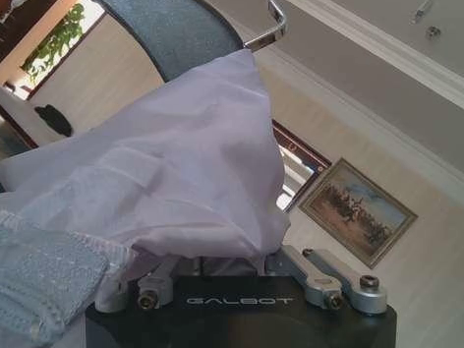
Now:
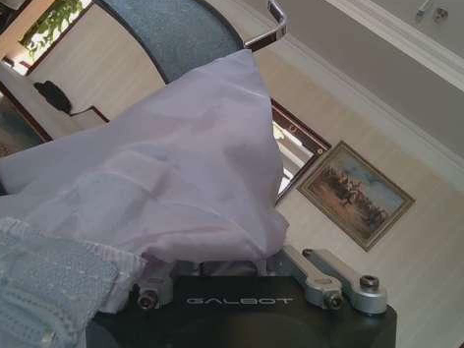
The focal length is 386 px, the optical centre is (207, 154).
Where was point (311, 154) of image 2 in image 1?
[311, 172]
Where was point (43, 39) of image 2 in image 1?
[44, 64]
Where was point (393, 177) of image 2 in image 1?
[395, 193]
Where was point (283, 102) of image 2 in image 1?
[282, 121]
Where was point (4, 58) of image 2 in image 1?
[5, 83]
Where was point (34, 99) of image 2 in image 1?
[35, 123]
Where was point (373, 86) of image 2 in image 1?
[370, 102]
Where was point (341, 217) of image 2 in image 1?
[344, 235]
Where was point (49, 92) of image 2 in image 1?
[49, 116]
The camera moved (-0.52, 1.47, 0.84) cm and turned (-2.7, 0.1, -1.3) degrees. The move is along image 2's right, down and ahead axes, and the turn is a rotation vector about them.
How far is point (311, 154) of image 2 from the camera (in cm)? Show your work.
Match in image 1: (311, 172)
Lens distortion: small
With the camera's turn undone = (311, 172) rotated by (2.7, -0.1, 1.3) degrees = (310, 156)
Parallax in y = 156 - 154 = 2 px, too small to triangulate
Depth by eye ~ 357.1 cm
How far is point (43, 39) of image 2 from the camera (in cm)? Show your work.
Match in image 1: (44, 64)
Lens distortion: small
With the camera's turn undone = (44, 64) rotated by (2.7, -0.1, 1.3) degrees = (43, 41)
Parallax in y = 41 - 39 = 2 px, too small to triangulate
Depth by eye ~ 574.8 cm
